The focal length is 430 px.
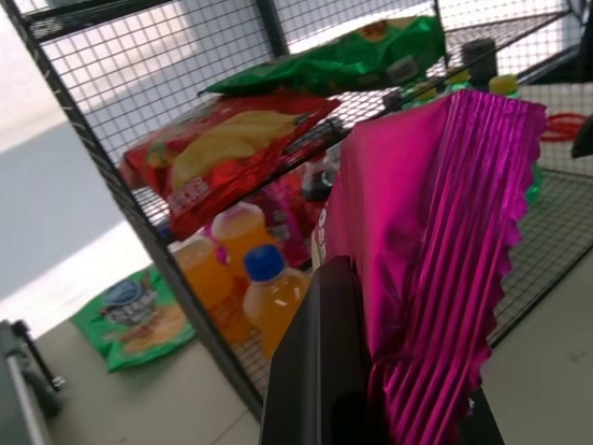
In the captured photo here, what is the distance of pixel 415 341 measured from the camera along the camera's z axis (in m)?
0.060

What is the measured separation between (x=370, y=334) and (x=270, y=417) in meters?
0.021

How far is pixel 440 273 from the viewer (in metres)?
0.060

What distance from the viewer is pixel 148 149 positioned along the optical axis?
29.5 centimetres

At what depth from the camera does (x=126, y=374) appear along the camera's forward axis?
494 millimetres

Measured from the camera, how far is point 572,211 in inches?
18.80

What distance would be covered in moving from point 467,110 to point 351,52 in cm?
28.9

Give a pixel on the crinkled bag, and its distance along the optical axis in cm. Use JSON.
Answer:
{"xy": [437, 258], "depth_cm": 6.1}

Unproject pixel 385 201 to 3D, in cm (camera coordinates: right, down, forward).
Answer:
(1.4, -0.3, 6.8)

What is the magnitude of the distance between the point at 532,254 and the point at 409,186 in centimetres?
44.5

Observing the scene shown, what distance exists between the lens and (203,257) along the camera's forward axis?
45.3cm

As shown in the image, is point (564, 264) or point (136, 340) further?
point (136, 340)

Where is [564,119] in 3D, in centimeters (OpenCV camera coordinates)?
(42.5, -16.3, 64.9)

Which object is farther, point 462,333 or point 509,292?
point 509,292

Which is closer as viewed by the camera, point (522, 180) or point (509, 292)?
point (522, 180)

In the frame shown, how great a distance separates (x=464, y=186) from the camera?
61mm

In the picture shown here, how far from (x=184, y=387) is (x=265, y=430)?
42.2 centimetres

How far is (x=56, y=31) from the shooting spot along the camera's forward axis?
0.302 metres
